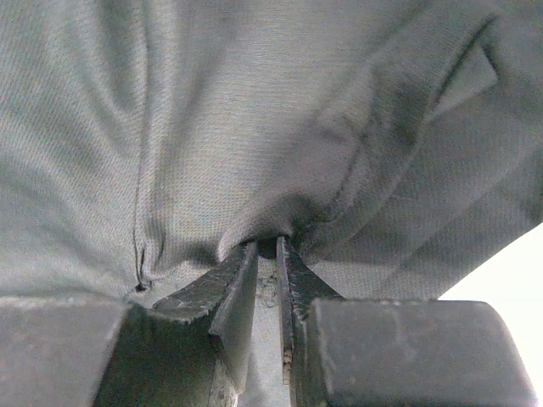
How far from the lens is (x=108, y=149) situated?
0.428 feet

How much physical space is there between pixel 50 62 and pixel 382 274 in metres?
0.152

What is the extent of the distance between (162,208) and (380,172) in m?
0.088

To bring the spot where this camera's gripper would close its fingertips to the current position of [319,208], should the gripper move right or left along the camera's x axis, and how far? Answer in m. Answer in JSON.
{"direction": "right", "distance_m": 0.022}

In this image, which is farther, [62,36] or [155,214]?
[155,214]

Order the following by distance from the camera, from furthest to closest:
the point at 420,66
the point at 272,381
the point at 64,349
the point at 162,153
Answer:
1. the point at 272,381
2. the point at 162,153
3. the point at 420,66
4. the point at 64,349

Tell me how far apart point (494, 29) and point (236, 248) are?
4.44 inches

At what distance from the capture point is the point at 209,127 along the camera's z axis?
0.122 meters

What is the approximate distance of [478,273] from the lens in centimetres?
15.1

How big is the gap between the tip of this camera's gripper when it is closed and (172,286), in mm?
52

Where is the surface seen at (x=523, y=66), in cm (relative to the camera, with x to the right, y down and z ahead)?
(7.8, -4.3, 10.5)

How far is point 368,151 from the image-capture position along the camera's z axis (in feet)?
0.406

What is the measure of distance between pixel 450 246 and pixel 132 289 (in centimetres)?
14.7

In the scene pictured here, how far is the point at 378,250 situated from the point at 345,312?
113 mm

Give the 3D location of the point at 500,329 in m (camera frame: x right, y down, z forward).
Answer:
(0.022, 0.012, 0.032)

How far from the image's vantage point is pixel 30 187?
140 mm

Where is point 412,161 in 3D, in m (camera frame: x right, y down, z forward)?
(0.050, -0.015, 0.123)

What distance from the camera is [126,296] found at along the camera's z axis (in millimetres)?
166

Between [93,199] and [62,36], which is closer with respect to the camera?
[62,36]

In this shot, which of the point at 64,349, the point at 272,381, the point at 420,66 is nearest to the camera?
the point at 64,349

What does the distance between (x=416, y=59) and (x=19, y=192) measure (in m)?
0.166

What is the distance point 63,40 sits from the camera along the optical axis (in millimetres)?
113

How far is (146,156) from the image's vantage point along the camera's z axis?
0.129 m

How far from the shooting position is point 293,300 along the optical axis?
3.06 inches

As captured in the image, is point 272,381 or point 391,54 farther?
point 272,381

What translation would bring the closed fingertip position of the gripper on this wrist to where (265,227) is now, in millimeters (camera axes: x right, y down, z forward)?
(0, -8, -16)

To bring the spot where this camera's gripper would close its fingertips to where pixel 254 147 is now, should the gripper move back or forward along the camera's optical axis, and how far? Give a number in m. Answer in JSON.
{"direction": "back", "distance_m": 0.027}
